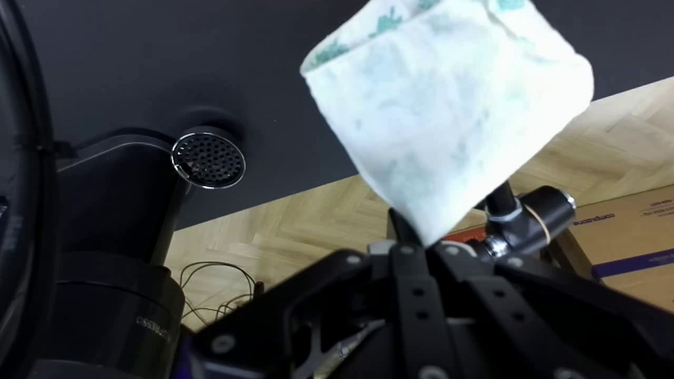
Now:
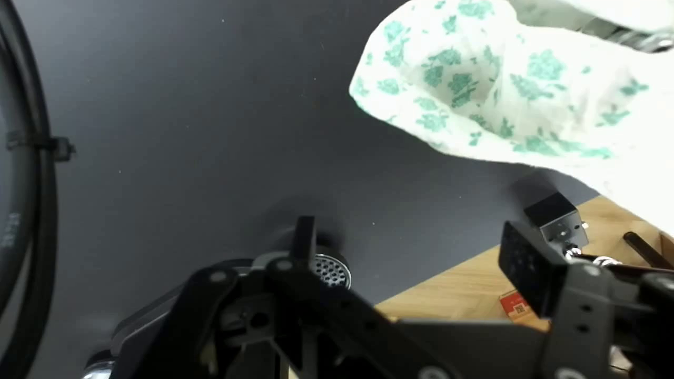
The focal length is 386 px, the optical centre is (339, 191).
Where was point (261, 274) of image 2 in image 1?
on the gripper
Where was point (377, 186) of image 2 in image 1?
[281, 84]
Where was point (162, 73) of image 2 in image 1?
out of view
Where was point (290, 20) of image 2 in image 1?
out of view
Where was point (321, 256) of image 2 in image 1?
[220, 137]
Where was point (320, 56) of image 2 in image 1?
out of view
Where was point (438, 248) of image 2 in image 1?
[332, 158]
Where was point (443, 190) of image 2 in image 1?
hidden
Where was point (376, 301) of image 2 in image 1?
[272, 197]
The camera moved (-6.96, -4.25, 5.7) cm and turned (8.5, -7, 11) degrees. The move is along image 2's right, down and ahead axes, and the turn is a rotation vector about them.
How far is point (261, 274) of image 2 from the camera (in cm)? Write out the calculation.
In image 1: it moves with the camera, so can't triangulate
Estimated depth ≈ 12.0 cm
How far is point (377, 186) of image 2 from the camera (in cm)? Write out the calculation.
In image 1: (281, 84)
Lens distortion: small
Without the rotation = (281, 84) rotated by (-8.5, 7, -11) degrees = (316, 152)
Shift in x = 316 - 377 = -61 px
Pixels from centre = 316 - 339 = -23 px
Depth = (focal length × move right - pixels from centre × move ahead) / shift = (386 × (-6.96) - (-23) × 5.7) / (-61) = (-2686.56 - (-131.1)) / (-61) = -2555.46 / (-61) = 41.9 cm
